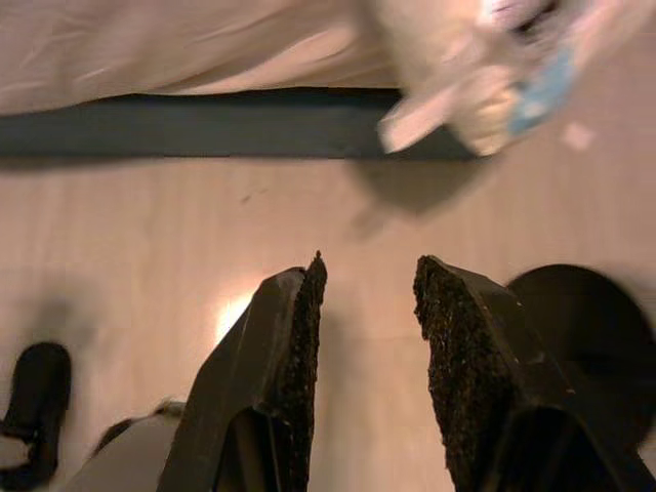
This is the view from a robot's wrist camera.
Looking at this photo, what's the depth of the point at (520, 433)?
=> 60 millimetres
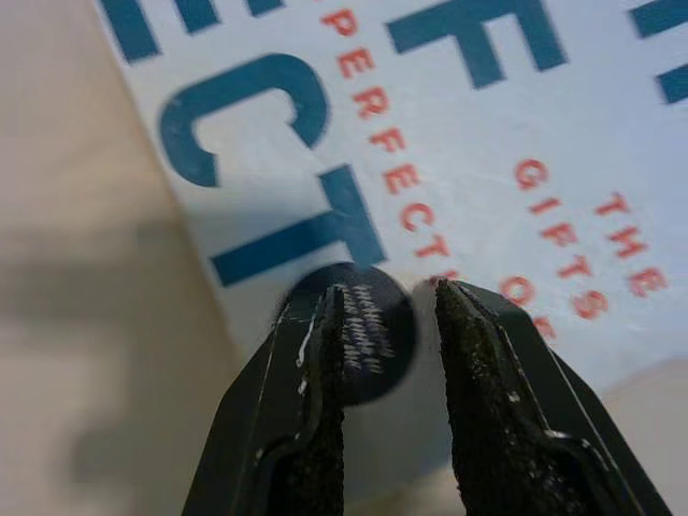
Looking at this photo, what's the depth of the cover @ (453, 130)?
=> 109 millimetres
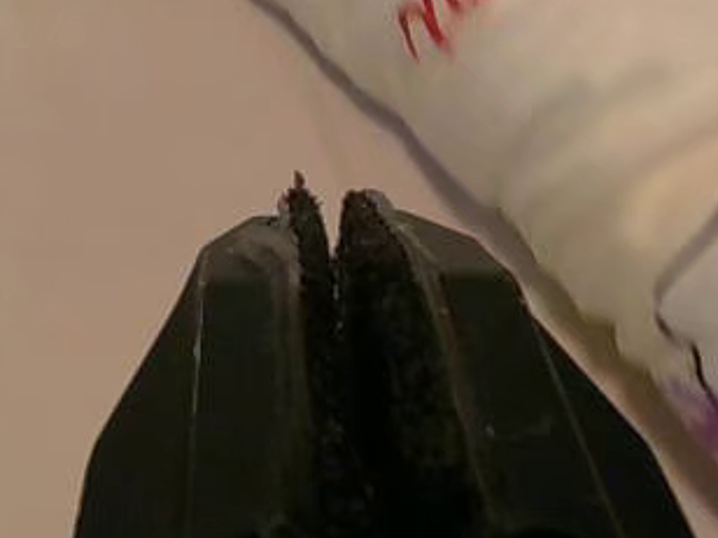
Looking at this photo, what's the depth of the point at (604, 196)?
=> 262 millimetres
